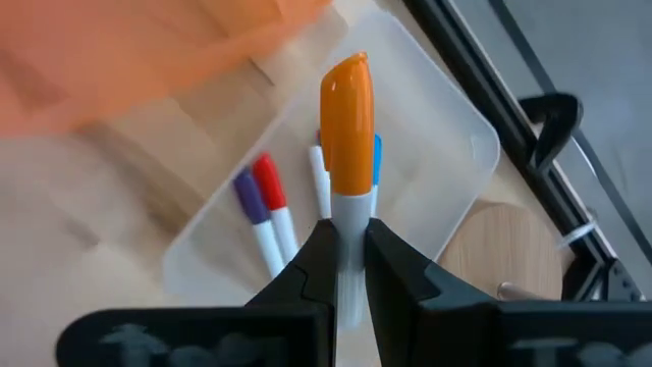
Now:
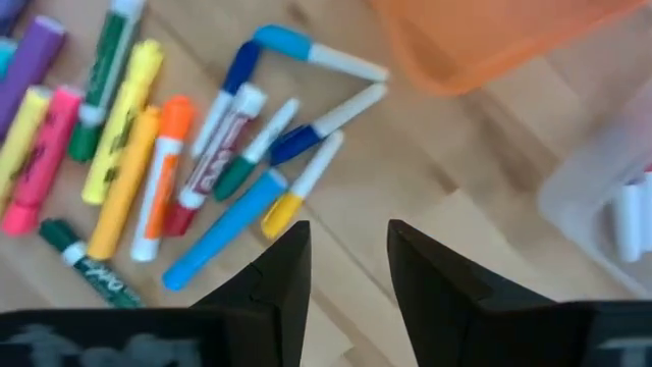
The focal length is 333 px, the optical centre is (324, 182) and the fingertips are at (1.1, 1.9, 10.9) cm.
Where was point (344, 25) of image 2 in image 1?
out of view
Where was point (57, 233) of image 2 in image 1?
out of view
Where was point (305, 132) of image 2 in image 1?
out of view
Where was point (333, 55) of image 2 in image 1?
out of view
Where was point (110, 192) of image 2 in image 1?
out of view
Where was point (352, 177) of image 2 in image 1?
out of view
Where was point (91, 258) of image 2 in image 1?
out of view
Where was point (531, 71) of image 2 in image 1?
[164, 115]
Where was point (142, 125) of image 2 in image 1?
out of view
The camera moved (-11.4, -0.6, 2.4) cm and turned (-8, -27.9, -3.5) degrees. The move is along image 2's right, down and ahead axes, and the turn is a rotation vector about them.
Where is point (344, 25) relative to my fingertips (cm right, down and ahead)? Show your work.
Same point in image 1: out of view, so can't triangulate
Depth by eye ≈ 21.1 cm
Right of the camera = (x − centre x) × depth / focal length = (344 − 324) × 21.1 / 333 = 1.3 cm
Down from the camera = (y − centre y) × depth / focal length = (25 − 182) × 21.1 / 333 = -9.9 cm
Offset = (right, down, depth) − fingertips = (1.3, -9.9, 21.1) − (1.1, 1.9, 10.9) = (0.2, -11.8, 10.2) cm
Would the fingertips close on that exact spot? no
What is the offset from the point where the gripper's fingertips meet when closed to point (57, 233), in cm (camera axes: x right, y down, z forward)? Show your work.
Same point in image 1: out of view, so can't triangulate
Depth by eye ≈ 24.6 cm
Right of the camera ≈ -20.0 cm
Down from the camera ≈ 3.8 cm
Offset = (right, down, depth) − fingertips = (-20.0, 3.8, 24.6) − (1.1, 1.9, 10.9) = (-21.1, 1.9, 13.7) cm
Would the fingertips close on that exact spot? no
